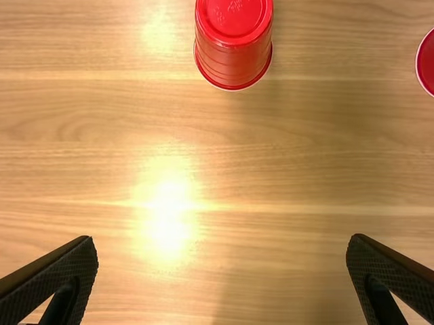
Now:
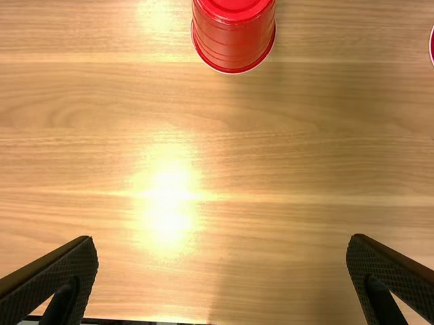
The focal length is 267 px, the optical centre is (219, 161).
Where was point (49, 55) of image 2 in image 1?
[61, 72]
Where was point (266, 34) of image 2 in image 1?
[263, 55]
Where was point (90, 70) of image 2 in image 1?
[98, 86]
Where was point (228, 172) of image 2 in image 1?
[228, 183]
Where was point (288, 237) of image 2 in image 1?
[286, 246]
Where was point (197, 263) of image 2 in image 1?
[198, 272]
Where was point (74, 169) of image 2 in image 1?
[80, 180]
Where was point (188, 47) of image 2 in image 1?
[191, 66]
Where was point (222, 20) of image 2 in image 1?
[222, 44]
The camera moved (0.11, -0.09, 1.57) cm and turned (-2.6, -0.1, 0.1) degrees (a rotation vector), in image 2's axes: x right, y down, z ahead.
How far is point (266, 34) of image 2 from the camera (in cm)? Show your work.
Same point in image 1: (263, 55)
Lens distortion: small
Without the rotation = (263, 55) rotated by (2.6, 0.1, -0.1) degrees = (264, 41)
Disparity in y = 41 - 34 = 7 px, too small to triangulate
Depth ≈ 24.5 cm
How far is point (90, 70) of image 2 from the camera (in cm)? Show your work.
Same point in image 1: (98, 86)
Lens distortion: small
Without the rotation = (98, 86) rotated by (2.6, 0.1, -0.1) degrees = (97, 73)
Disparity in x = 97 - 90 = 7 px, too small to triangulate
Depth ≈ 30.8 cm
